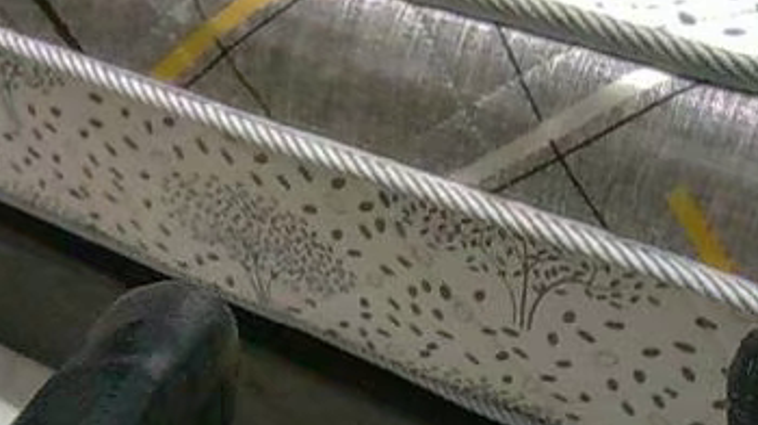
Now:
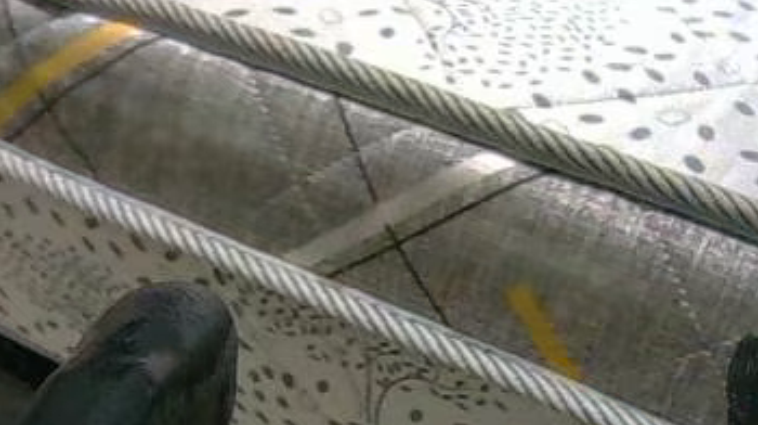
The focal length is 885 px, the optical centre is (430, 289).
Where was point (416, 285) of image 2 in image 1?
[578, 193]
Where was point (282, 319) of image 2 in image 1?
[444, 235]
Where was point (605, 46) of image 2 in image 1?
out of view
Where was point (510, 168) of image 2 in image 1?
[665, 81]
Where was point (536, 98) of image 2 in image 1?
[681, 16]
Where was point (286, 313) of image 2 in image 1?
[448, 228]
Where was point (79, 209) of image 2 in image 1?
[249, 145]
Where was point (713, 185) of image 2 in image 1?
out of view
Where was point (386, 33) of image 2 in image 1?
out of view
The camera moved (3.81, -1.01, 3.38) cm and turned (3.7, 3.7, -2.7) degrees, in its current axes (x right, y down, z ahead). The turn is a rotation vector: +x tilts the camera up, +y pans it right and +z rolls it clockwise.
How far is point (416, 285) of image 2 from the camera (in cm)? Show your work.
In image 1: (578, 193)
Lens distortion: small
Corrected for the turn = (578, 193) rotated by (-3.7, -3.7, 2.7) degrees = (522, 257)
Shift in x = 522 - 416 = 106 px
Pixels from centre = 522 - 430 = 92 px
Depth = (focal length · move right - pixels from centre · move ahead) / shift = (885 · 3.81 - 92 · 3.38) / 106 = (3371.85 - 310.96) / 106 = 3060.89 / 106 = 28.9 cm
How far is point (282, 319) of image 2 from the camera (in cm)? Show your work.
In image 1: (444, 235)
Lens distortion: small
Corrected for the turn = (444, 235) rotated by (-3.7, -3.7, 2.7) degrees = (388, 292)
Shift in x = 388 - 282 = 106 px
Pixels from centre = 388 - 430 = -42 px
Depth = (focal length · move right - pixels from centre · move ahead) / shift = (885 · 3.81 - (-42) · 3.38) / 106 = (3371.85 - (-141.96)) / 106 = 3513.81 / 106 = 33.1 cm
